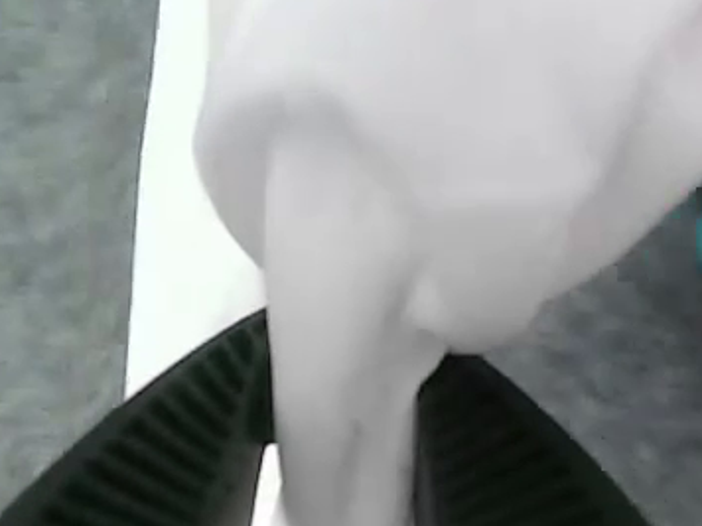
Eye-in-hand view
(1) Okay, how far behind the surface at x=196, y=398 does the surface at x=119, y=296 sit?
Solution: ~6.6 inches
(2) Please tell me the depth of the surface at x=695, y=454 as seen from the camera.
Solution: ~9.6 inches
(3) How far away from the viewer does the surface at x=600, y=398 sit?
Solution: ~9.7 inches
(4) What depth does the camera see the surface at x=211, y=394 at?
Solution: ~4.4 inches
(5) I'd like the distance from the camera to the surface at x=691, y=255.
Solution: ~9.2 inches
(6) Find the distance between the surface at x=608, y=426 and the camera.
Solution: ~9.8 inches
